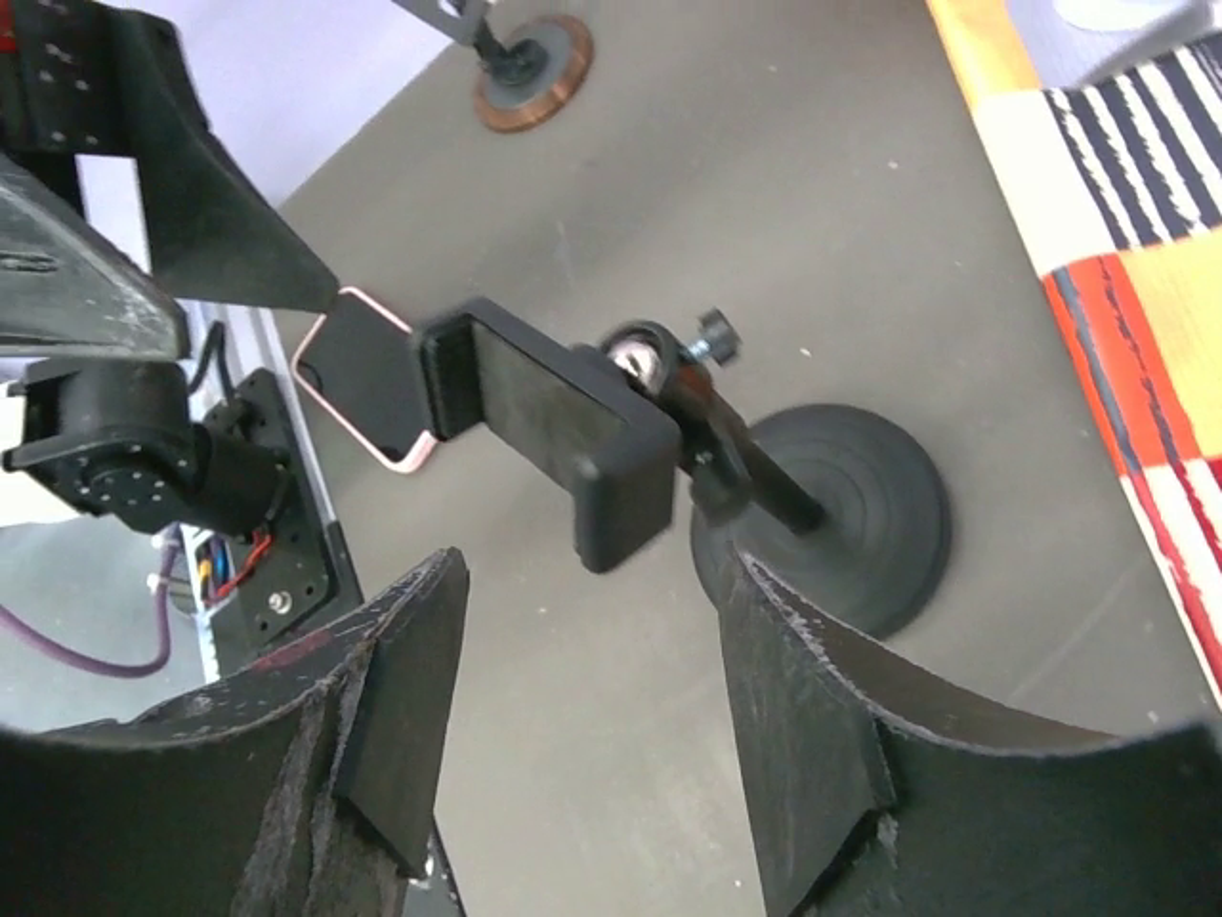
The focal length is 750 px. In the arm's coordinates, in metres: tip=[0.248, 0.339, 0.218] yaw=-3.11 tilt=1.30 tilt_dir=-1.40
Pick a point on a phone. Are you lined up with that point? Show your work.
Phone: pixel (354, 367)
Spot straight below the gripper: (803, 677)
Error right in the picture ≈ -0.273 m
Error up in the picture ≈ 0.210 m
Picture right, in the arm's axes = (cos(yaw), sin(yaw)) = (cos(-3.11), sin(-3.11)) = (-1.000, -0.032)
Picture up, in the arm's axes = (-sin(yaw), cos(yaw)) = (0.032, -1.000)
Move = error right × picture right + error up × picture up = -0.273 × (-1.000, -0.032) + 0.210 × (0.032, -1.000) = (0.280, -0.201) m
Goal = tip + move = (0.248, 0.339) + (0.280, -0.201) = (0.528, 0.138) m
Length of the move = √(0.280² + (-0.201)²) = 0.345 m
Lined up (within 0.02 m)? 0.345 ≥ 0.02, so no
